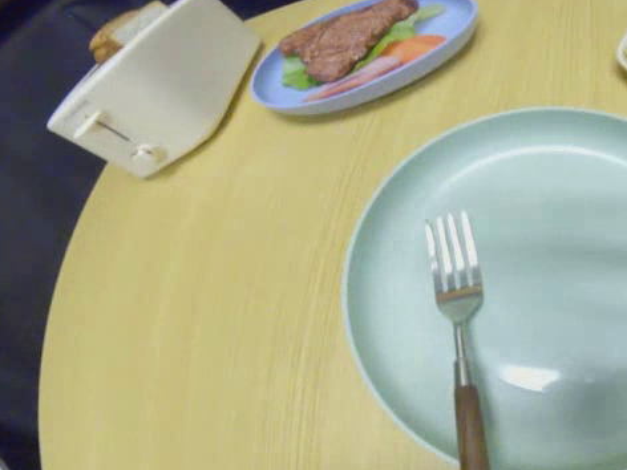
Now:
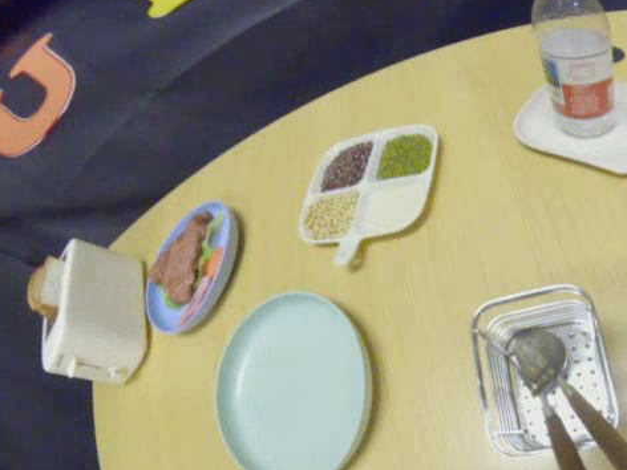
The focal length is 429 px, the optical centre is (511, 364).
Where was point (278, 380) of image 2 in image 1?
[516, 242]
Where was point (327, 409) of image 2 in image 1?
[623, 333]
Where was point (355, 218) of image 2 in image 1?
out of view
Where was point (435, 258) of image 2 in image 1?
out of view
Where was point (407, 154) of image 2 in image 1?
out of view
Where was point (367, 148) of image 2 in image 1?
out of view
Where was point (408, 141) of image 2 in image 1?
out of view
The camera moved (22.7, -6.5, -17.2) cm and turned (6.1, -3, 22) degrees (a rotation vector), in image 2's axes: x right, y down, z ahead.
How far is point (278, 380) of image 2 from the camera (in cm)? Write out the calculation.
In image 1: (516, 242)
Lens distortion: too large to triangulate
Depth ≈ 38.8 cm
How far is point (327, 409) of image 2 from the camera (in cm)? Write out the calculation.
In image 1: (623, 333)
Lens distortion: too large to triangulate
Depth ≈ 36.9 cm
